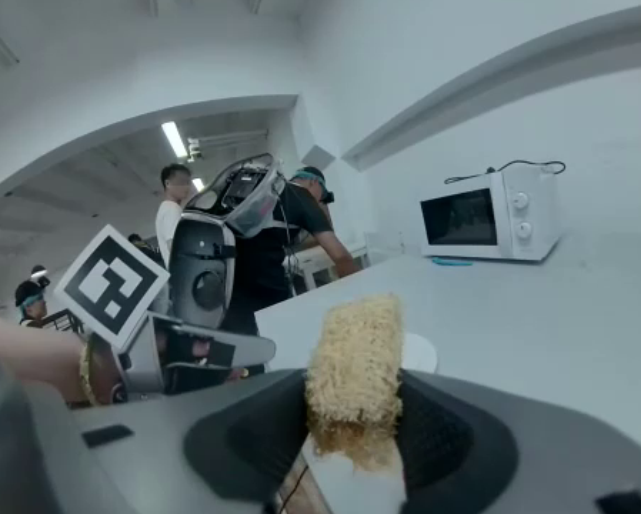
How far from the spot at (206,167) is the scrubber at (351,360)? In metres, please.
I'd say 5.501 metres.
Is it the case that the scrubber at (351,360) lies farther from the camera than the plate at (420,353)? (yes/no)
no
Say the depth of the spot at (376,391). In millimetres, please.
Approximately 89 millimetres.
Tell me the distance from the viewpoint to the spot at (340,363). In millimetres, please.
The camera is 101 millimetres from the spot at (340,363).
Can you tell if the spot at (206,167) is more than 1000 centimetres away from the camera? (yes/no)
no
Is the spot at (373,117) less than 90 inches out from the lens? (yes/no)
yes
